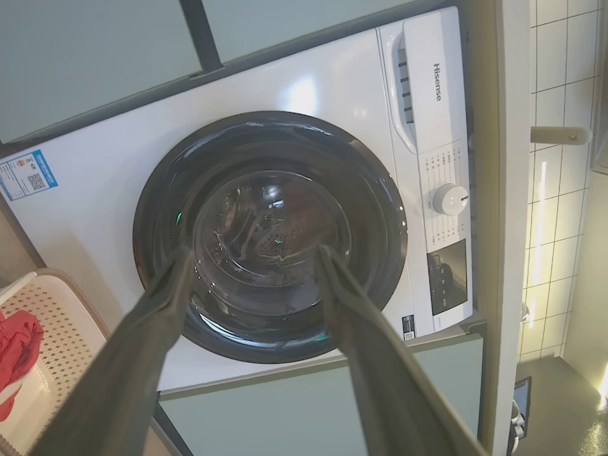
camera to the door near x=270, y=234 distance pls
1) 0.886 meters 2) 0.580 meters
2) 0.580 meters

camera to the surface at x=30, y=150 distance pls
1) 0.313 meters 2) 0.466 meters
2) 0.466 meters

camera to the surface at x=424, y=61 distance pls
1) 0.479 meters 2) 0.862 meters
1) 0.479 meters

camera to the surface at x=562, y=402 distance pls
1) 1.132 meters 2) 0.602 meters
1) 1.132 meters

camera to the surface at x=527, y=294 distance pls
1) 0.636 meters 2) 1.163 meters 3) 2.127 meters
2) 1.163 meters

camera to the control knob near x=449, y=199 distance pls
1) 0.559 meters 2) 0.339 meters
1) 0.559 meters

